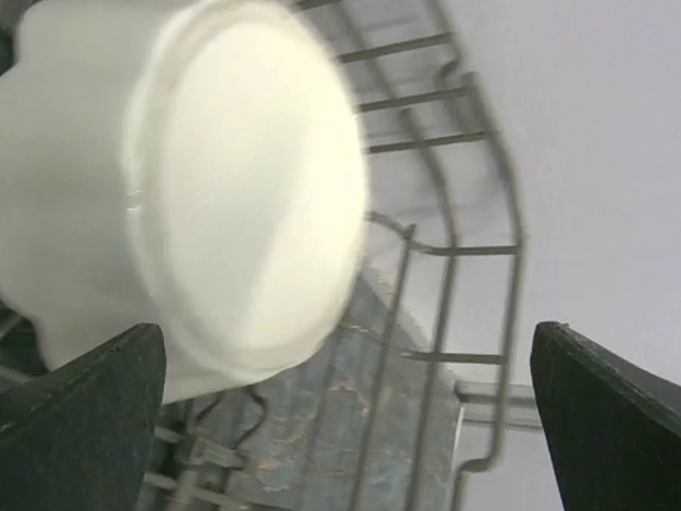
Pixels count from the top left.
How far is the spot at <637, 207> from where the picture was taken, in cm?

30.5 cm

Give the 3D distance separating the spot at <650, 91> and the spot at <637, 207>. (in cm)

7.3 cm

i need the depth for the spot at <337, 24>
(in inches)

9.8 in

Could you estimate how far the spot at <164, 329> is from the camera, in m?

0.156 m

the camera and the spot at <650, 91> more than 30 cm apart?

no

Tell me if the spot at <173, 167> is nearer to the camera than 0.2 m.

yes

